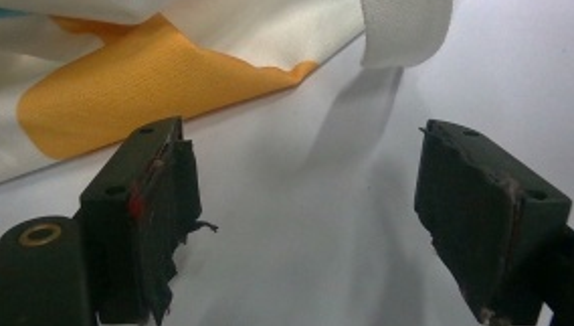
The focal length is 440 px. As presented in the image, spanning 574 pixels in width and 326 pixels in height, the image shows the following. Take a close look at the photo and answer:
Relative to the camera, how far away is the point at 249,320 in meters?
0.114

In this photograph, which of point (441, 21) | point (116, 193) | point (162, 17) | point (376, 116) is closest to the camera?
point (116, 193)

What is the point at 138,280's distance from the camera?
0.231 ft

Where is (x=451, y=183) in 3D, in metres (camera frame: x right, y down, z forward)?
(0.032, 0.004, 0.089)

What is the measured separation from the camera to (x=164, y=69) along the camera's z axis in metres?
0.130

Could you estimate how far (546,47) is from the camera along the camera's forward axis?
16.9 cm

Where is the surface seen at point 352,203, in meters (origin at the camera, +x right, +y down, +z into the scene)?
(0.019, 0.012, 0.132)

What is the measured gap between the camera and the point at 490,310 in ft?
0.258

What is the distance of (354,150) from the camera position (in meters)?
0.143

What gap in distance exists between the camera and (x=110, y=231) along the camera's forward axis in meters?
0.068

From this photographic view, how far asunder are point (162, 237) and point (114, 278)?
0.039 feet

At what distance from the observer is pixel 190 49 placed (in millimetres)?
132

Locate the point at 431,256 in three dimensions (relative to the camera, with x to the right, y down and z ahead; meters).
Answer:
(0.039, 0.025, 0.122)

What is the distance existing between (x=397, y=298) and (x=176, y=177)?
65 mm

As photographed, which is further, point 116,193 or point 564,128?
point 564,128

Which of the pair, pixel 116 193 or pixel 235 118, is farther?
pixel 235 118

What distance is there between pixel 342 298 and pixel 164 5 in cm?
9.3

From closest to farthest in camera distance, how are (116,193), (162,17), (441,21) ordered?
(116,193)
(441,21)
(162,17)

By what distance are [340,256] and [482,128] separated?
0.217ft

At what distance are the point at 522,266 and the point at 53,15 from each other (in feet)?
0.452

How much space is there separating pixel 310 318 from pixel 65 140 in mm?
90

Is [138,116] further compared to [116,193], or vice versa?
[138,116]

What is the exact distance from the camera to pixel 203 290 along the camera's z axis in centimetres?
11.9
